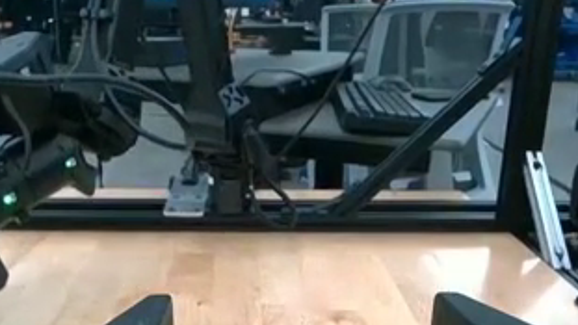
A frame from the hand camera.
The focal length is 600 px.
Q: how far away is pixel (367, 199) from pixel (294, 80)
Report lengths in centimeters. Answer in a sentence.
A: The segment joining pixel (294, 80) and pixel (367, 199) has a length of 51 centimeters.
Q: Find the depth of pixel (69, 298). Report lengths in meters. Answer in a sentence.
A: The camera sees pixel (69, 298) at a depth of 0.57 meters.
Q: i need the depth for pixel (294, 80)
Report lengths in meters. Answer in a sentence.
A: From the viewpoint of this photo, pixel (294, 80) is 1.22 meters away.
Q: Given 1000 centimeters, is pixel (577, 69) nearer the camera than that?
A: yep
